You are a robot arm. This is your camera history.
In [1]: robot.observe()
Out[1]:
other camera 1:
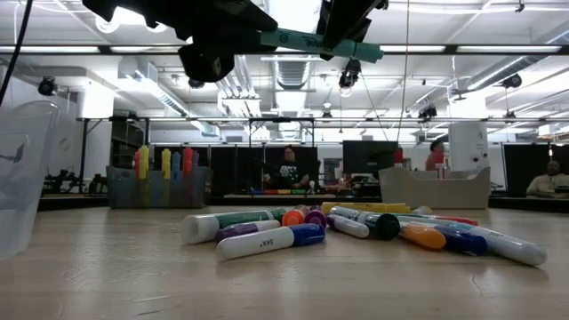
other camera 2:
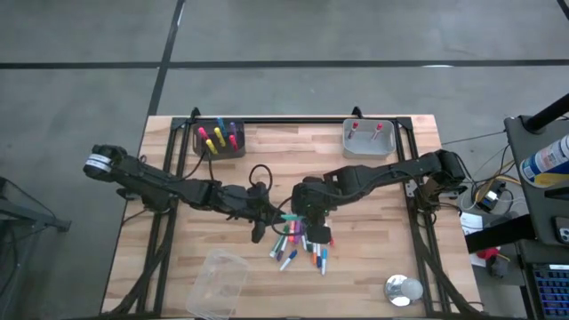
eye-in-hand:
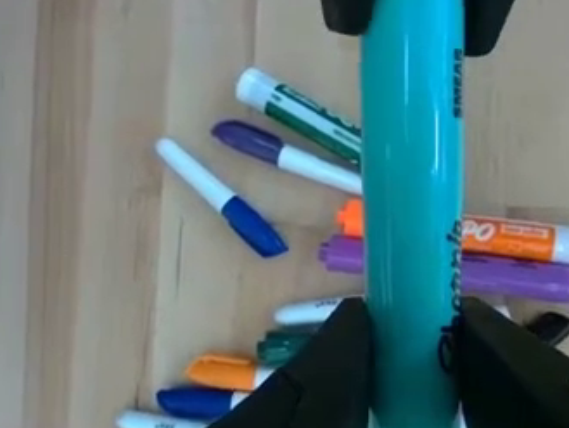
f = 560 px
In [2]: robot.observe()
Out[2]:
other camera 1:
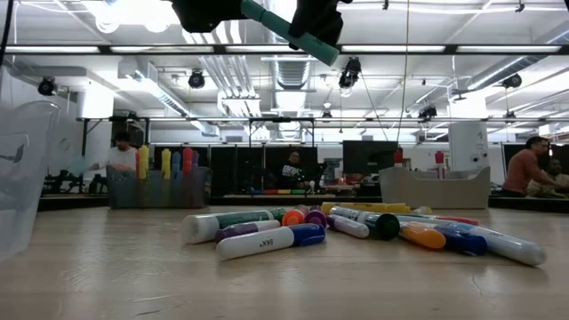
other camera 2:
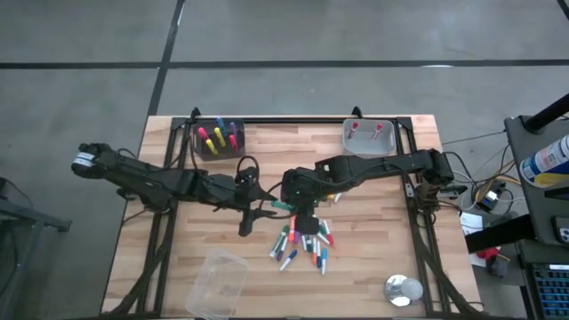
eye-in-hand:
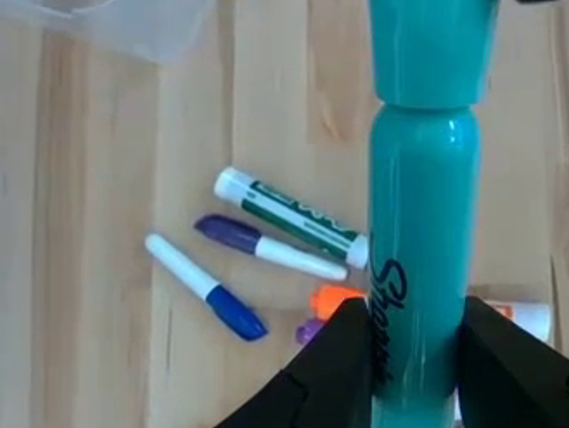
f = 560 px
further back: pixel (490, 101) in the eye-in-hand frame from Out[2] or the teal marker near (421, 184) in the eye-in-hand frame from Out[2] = pixel (490, 101) in the eye-in-hand frame from Out[2]
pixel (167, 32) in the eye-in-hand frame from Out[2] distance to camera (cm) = 33.2
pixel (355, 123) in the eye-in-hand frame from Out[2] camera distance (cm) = 31.5
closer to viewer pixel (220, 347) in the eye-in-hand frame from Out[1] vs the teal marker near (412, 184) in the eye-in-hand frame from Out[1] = teal marker near (412, 184) in the eye-in-hand frame from Out[1]
